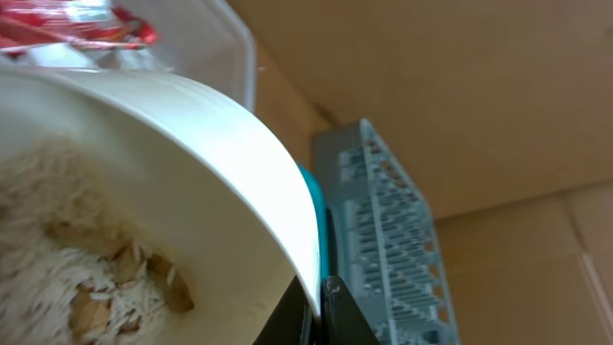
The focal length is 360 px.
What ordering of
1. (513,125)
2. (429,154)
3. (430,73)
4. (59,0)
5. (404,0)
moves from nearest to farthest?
(59,0) < (404,0) < (430,73) < (513,125) < (429,154)

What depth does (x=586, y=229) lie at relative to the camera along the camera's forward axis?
3.404ft

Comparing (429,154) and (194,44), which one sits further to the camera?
(429,154)

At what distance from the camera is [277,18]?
58.3 cm

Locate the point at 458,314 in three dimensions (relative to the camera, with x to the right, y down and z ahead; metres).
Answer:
(0.479, 0.447, 1.137)

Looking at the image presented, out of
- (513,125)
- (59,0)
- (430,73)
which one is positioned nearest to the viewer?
(59,0)

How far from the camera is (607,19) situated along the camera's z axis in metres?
0.57

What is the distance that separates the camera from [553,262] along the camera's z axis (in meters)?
1.05

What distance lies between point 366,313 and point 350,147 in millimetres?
275

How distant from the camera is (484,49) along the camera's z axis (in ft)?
2.08

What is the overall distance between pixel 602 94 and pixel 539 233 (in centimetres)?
52.6

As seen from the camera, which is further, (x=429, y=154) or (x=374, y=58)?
(x=429, y=154)

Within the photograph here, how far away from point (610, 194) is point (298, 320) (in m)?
1.33

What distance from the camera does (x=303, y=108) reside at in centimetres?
69.3

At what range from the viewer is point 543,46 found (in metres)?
0.62

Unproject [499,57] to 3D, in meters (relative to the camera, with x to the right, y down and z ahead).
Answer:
(0.356, -0.212, 0.648)

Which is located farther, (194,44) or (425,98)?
(425,98)

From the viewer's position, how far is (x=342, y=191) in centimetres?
61.2

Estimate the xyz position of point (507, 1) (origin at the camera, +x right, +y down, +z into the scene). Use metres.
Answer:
(0.318, -0.270, 0.552)

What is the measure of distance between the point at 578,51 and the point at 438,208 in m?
0.65

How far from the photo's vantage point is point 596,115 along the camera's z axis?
784 millimetres

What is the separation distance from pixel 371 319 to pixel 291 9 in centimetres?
47.9

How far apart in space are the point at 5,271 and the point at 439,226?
1309 millimetres
